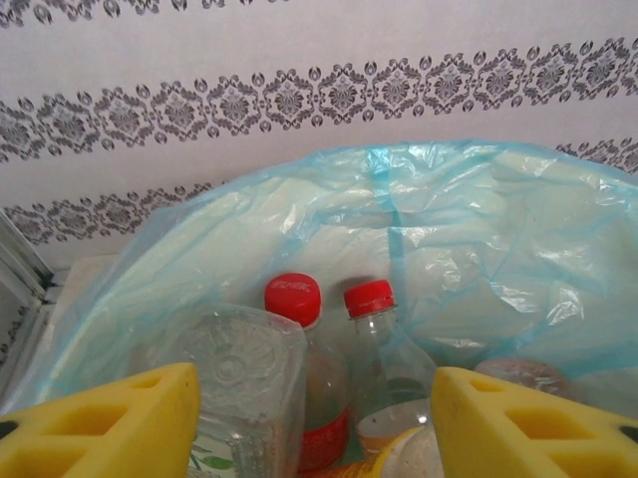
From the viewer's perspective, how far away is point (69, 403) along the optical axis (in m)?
0.071

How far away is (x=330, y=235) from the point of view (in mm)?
218

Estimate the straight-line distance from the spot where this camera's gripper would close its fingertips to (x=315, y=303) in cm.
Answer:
10.9

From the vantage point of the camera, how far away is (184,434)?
8.6cm

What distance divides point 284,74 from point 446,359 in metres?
0.317

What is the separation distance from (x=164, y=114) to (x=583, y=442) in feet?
1.477

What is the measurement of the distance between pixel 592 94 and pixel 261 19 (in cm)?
39.8

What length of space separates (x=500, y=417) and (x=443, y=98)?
1.458 feet

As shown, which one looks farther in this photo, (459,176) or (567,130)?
(567,130)

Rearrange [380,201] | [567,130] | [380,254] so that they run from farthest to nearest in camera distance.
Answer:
[567,130], [380,254], [380,201]

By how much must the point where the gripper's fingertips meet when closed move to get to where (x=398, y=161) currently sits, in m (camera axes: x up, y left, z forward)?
(0.074, -0.042, 0.101)

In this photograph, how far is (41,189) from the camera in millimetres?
474

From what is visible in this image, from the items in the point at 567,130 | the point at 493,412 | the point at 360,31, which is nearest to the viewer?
the point at 493,412

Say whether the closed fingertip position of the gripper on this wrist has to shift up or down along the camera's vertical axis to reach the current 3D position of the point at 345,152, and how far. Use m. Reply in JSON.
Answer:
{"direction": "up", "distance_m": 0.078}

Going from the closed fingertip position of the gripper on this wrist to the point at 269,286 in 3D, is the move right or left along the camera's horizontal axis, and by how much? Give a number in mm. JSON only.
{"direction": "left", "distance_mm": 23}

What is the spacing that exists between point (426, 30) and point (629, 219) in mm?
308

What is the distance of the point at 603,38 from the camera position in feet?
1.369

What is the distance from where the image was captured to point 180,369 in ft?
0.281

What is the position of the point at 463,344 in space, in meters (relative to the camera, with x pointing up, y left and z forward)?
(-0.065, -0.096, 0.248)

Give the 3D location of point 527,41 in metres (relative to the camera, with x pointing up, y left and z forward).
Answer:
(0.213, -0.228, 0.410)

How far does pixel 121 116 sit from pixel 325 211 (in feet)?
1.066

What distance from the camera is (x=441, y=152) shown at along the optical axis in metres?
0.193

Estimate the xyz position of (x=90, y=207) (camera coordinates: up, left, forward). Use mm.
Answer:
(45, 287, 503)

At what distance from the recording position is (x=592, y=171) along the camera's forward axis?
169 millimetres

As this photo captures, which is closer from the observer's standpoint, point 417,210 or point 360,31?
point 417,210

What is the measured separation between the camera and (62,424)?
0.067m

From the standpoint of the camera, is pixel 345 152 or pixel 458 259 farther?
pixel 458 259
